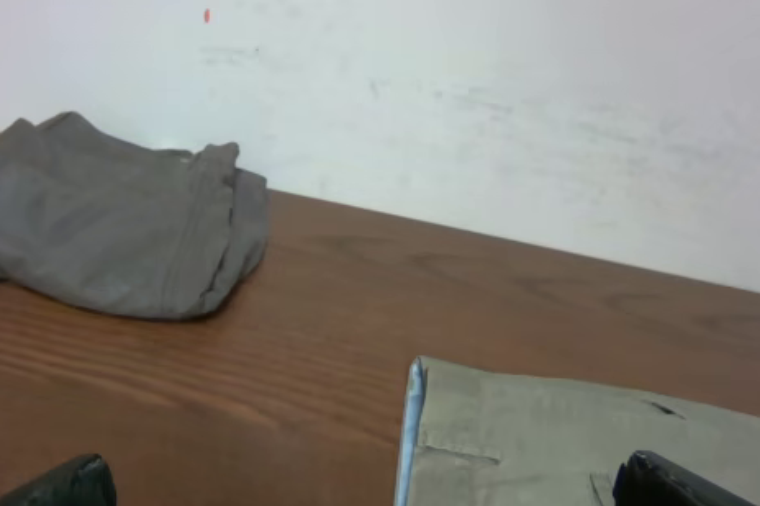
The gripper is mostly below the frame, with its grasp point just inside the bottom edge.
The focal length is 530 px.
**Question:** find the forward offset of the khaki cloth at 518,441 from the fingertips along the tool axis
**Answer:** 20.0 centimetres.

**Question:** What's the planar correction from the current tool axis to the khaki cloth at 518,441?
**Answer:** 10.0 centimetres right, 16.8 centimetres down.

